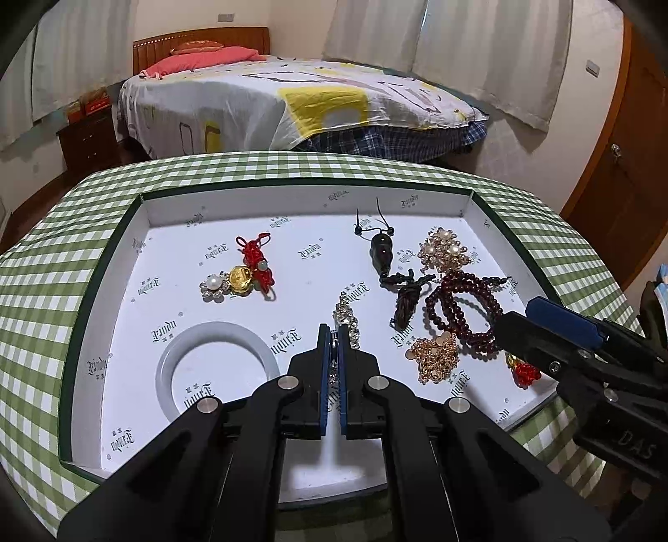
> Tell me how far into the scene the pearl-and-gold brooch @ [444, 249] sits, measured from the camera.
~19.4 cm.
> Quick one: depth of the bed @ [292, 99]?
~33.7 cm.
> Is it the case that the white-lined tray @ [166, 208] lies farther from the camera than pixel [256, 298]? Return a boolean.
True
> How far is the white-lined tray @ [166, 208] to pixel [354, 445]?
~22.0 cm.
